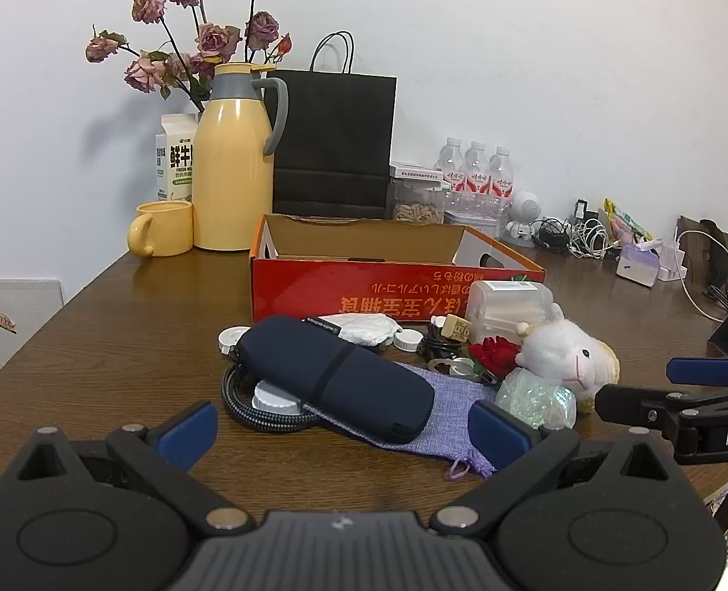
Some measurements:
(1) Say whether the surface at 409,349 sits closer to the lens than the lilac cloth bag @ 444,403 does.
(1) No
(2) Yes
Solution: (1)
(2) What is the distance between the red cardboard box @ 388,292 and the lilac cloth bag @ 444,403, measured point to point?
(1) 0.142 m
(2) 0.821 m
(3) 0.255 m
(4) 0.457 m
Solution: (1)
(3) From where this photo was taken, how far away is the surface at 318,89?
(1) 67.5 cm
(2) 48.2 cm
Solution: (1)
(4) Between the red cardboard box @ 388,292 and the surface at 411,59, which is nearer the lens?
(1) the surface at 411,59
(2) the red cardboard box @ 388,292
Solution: (2)
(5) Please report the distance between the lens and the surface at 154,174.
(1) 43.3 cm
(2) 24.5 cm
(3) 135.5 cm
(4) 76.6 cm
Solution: (4)
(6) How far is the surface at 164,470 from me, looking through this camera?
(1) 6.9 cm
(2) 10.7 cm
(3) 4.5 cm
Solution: (1)
